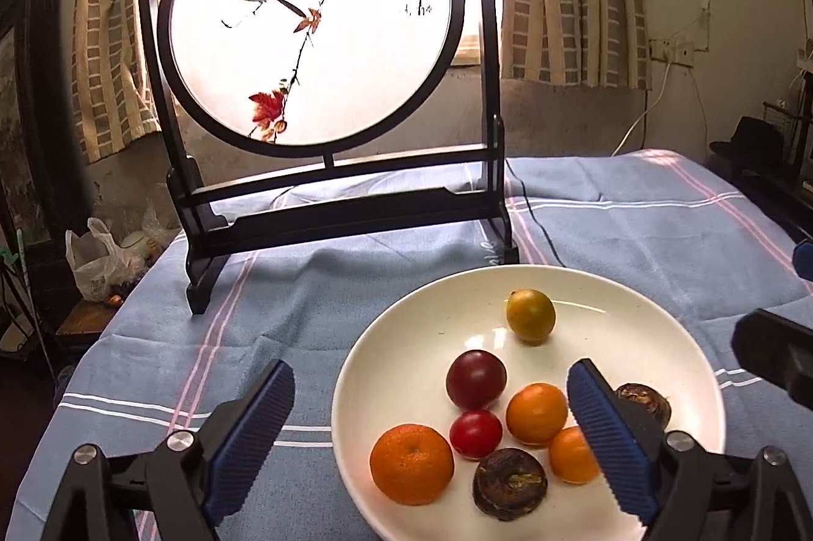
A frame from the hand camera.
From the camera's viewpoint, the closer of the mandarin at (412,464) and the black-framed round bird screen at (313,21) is the mandarin.
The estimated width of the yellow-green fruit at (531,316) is 39 mm.
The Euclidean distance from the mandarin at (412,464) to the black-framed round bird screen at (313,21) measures 357 mm.
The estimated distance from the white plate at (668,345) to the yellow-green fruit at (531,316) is 112 mm.
